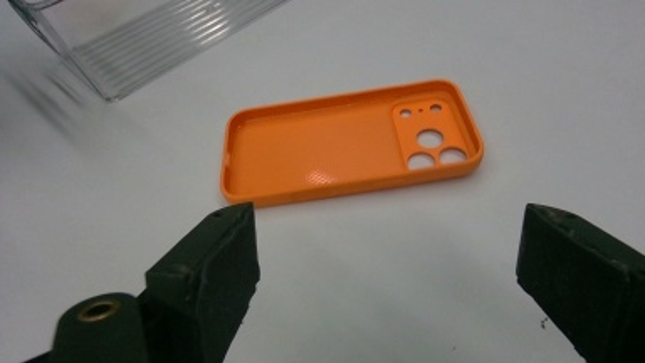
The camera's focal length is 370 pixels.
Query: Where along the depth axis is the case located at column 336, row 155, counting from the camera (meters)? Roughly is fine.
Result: 0.23
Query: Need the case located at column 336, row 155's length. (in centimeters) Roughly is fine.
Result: 16
